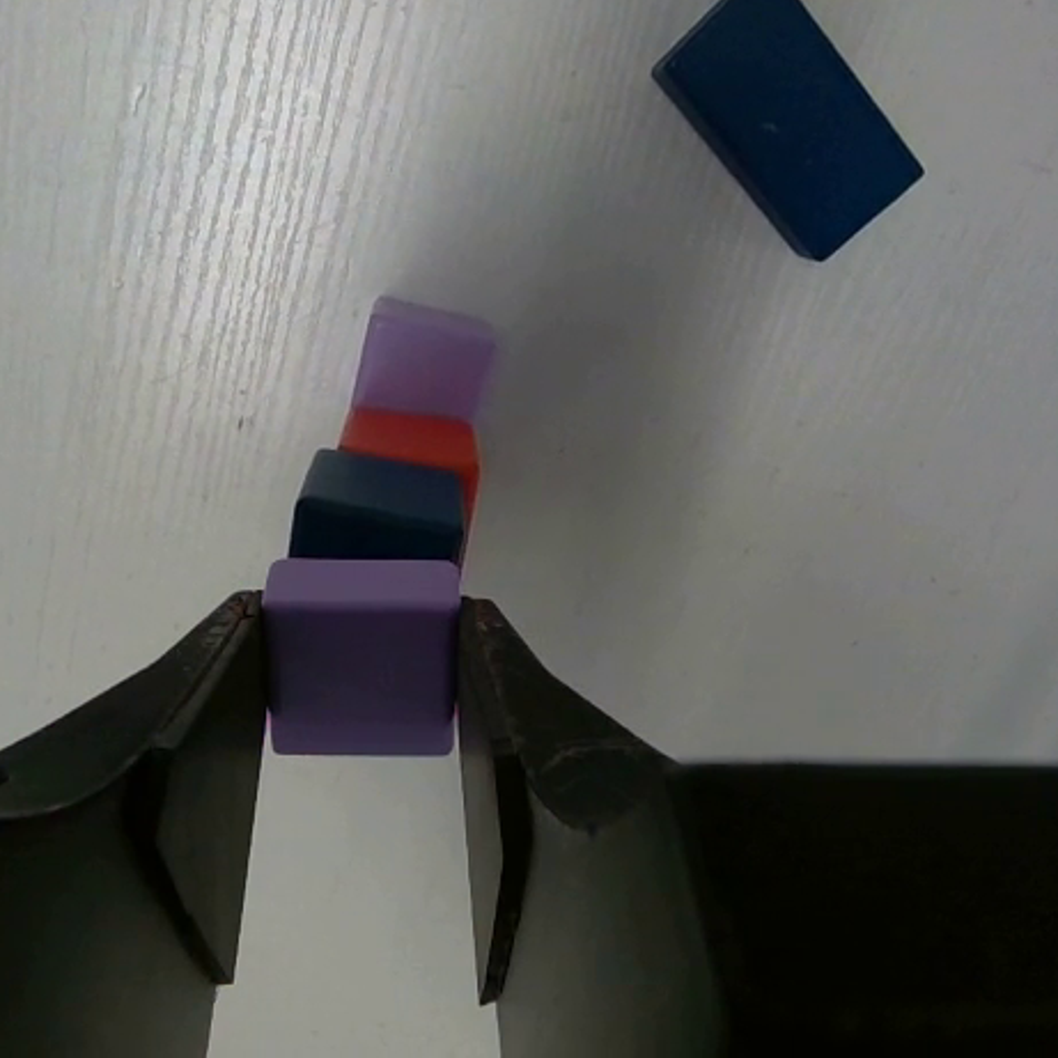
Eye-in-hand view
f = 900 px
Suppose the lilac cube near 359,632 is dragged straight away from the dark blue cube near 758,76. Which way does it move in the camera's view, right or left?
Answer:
Left
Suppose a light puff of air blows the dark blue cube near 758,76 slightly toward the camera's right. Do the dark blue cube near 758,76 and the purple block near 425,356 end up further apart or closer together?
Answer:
Further apart
